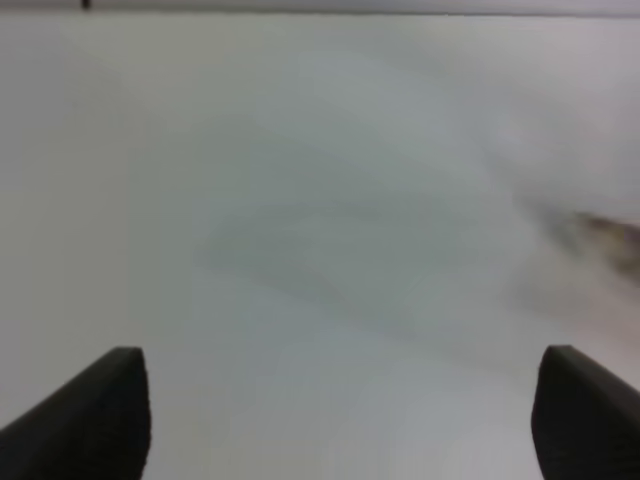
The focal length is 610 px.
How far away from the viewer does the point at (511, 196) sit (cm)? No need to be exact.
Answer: 32 cm
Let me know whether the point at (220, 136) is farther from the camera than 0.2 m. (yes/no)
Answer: yes
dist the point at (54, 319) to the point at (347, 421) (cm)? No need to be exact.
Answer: 12 cm
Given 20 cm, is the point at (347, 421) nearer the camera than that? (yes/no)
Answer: no
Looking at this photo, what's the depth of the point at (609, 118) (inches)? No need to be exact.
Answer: 14 in
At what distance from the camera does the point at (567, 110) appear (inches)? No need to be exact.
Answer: 14 in
